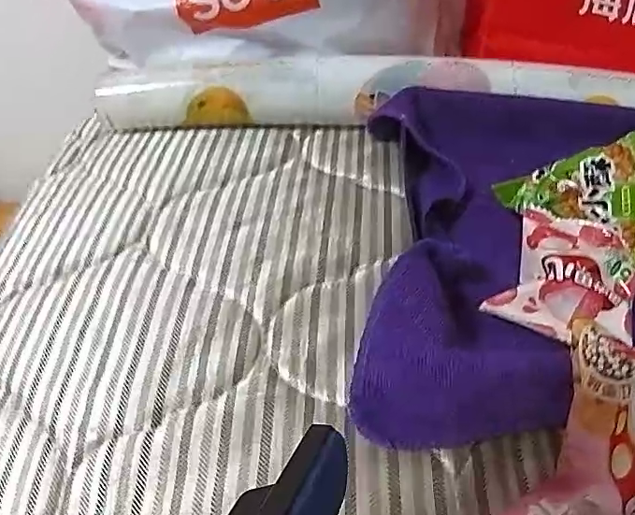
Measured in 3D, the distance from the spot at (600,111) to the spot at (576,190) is 0.113 metres.
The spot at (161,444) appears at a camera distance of 0.211 metres.
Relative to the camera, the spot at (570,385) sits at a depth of 0.183 metres.
